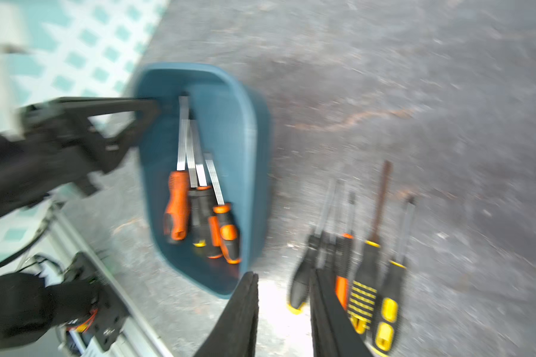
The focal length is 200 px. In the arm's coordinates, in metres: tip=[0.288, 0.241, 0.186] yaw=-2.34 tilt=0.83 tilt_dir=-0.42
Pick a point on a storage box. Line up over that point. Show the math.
Storage box: at (257, 129)
Going straight down, the gripper lands at: (329, 260)
Offset right in the picture ≈ -0.039 m
Offset up in the picture ≈ 0.106 m
Picture right, in the arm's axes = (cos(yaw), sin(yaw)) = (cos(-2.34), sin(-2.34)) = (-0.696, -0.718)
Picture up, in the arm's axes = (-sin(yaw), cos(yaw)) = (0.718, -0.696)
Move = offset right × picture right + offset up × picture up = -0.039 × (-0.696, -0.718) + 0.106 × (0.718, -0.696) = (0.103, -0.046) m
Goal = tip + move = (0.288, 0.241) + (0.103, -0.046) = (0.391, 0.195) m
Length of the move = √(0.103² + (-0.046)²) = 0.113 m
Lined up to begin with (within 0.02 m)? 0.113 ≥ 0.02, so no
